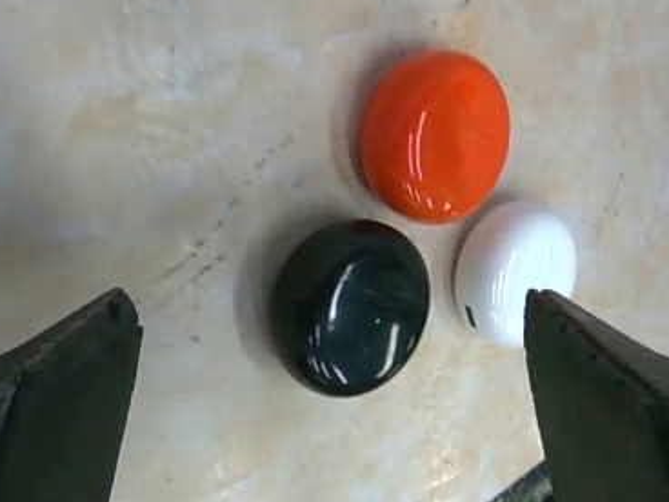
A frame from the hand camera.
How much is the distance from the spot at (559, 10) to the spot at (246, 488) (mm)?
185 millimeters
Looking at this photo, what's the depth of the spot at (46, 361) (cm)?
10.5 centimeters
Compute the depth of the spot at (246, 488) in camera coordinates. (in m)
0.203 meters
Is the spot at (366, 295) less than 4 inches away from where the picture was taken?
No
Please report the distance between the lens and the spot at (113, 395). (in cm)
13.7 centimeters
